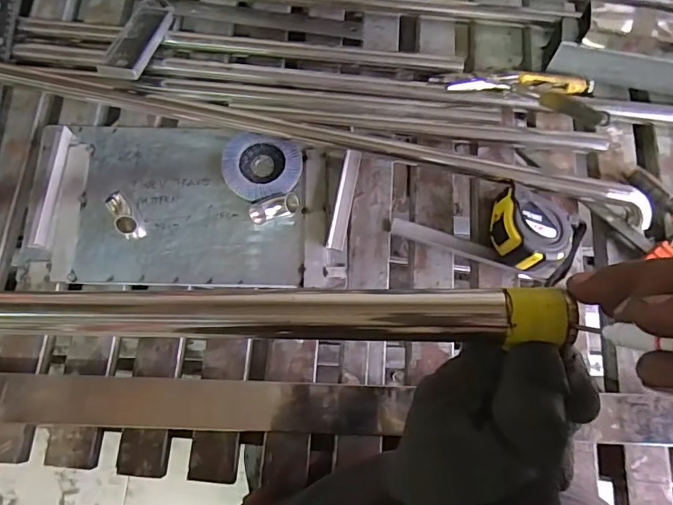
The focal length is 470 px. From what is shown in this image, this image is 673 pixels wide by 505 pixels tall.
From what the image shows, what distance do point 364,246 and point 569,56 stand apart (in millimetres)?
347

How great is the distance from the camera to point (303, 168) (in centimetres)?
57.1

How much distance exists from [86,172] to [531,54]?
1.982 feet

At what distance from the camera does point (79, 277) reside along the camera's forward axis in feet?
1.712

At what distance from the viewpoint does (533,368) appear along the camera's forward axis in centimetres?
21.1

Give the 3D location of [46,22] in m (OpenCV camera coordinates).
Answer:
(-0.368, -0.292, 0.576)

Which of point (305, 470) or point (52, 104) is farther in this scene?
point (52, 104)

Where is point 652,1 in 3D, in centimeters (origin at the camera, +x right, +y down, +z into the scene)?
(41.4, -33.0, 65.2)

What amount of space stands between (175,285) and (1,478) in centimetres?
116.2

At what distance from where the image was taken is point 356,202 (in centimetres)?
57.2

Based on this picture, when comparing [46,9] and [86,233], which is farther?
[46,9]

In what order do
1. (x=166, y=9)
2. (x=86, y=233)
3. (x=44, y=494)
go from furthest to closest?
(x=44, y=494) > (x=166, y=9) > (x=86, y=233)

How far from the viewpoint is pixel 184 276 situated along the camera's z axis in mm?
535

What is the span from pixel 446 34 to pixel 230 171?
0.348m

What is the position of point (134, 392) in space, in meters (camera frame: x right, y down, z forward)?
(-0.217, 0.150, 0.494)

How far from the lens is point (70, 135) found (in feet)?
1.823

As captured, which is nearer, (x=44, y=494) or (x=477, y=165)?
(x=477, y=165)

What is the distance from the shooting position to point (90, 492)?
123.7 cm

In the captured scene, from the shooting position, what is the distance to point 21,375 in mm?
484

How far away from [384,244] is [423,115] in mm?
167

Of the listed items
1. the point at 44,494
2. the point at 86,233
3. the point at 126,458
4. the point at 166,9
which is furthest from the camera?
the point at 44,494

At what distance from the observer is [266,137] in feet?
1.877

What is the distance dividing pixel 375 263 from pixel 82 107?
417 millimetres
